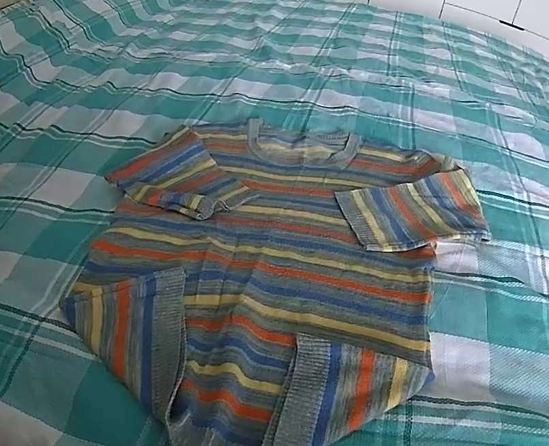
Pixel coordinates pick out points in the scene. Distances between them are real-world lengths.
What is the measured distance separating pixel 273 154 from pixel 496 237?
331 mm

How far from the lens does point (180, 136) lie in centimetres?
59.6

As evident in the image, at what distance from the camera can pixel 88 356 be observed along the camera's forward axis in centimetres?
34.2

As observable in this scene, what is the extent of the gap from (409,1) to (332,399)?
93.09 inches

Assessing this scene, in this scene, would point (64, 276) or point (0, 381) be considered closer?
point (0, 381)

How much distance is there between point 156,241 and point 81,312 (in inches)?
4.74

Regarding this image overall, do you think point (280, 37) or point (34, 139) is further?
point (280, 37)

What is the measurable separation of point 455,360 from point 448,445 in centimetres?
9.2

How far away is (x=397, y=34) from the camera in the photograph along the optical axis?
1.230 meters

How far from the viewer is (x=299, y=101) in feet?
2.471

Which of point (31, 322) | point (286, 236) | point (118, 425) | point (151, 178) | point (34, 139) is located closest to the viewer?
point (118, 425)

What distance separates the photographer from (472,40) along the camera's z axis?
52.13 inches

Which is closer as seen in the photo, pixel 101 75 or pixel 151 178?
pixel 151 178

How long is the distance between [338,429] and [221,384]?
96 mm

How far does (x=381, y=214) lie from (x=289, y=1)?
1333 millimetres

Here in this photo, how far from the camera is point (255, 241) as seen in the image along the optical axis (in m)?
0.464

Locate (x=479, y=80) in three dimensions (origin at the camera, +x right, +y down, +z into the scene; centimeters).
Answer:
(50.0, -40.0, 96.2)

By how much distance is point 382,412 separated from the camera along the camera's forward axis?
29.3cm

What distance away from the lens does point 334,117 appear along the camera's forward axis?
705 mm

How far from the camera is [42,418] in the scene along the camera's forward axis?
29.2 centimetres

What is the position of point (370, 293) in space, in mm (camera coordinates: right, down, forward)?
(94, 69, 404)

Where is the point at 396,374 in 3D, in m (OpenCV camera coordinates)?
(0.099, 0.122, 0.315)

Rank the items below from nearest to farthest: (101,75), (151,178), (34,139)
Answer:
(151,178), (34,139), (101,75)
